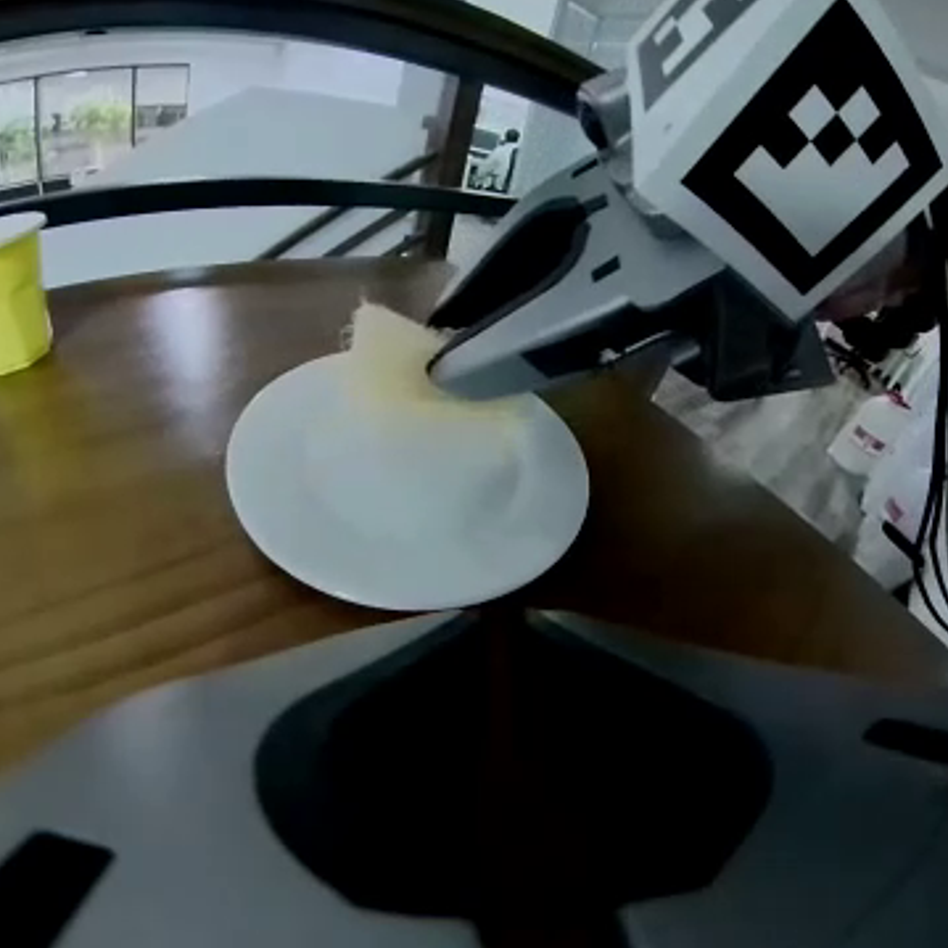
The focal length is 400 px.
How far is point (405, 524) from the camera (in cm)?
15.0
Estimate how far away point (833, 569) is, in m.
0.182
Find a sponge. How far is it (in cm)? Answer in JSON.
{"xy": [373, 344], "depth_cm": 18.2}
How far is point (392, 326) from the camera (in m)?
0.191
